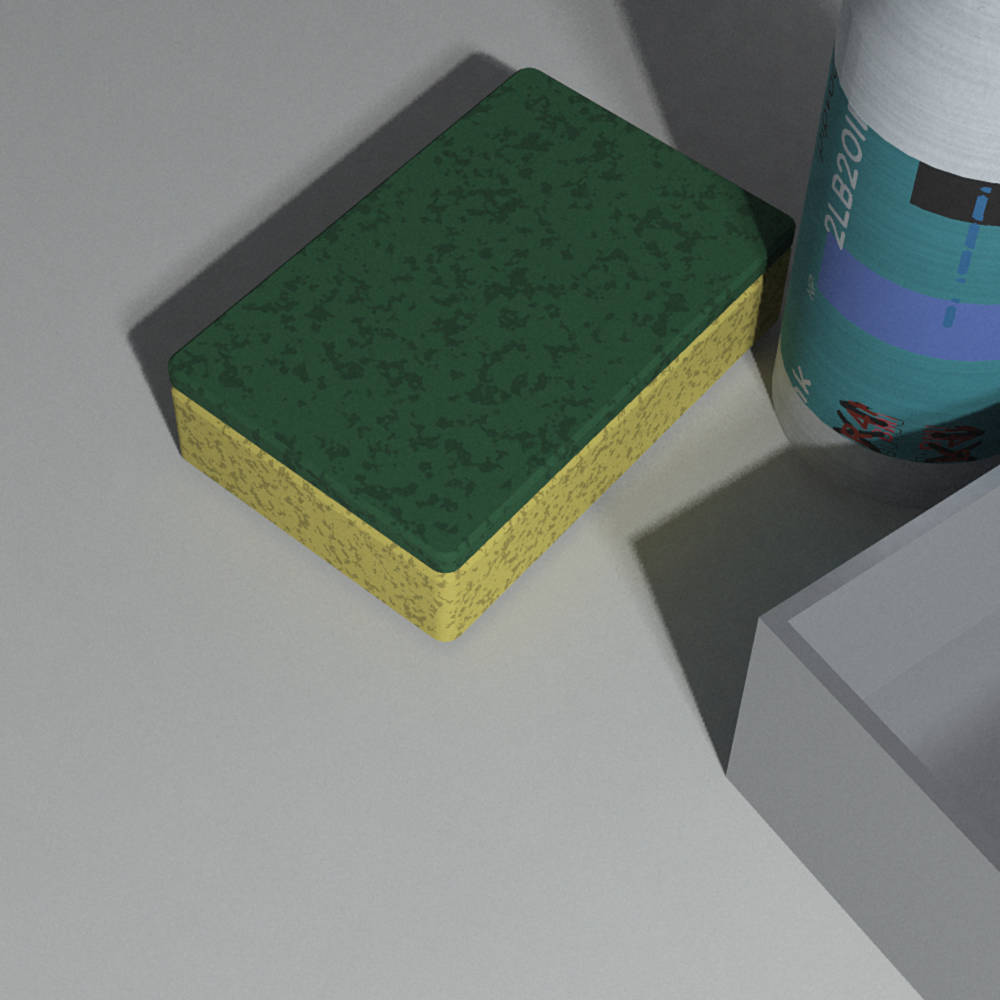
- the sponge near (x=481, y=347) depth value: 0.421 m.
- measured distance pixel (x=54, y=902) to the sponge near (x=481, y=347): 0.129 m.
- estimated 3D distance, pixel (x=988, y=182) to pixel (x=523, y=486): 0.098 m.
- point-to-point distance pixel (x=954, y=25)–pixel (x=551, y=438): 0.106 m.
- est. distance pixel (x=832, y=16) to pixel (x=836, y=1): 0.005 m.
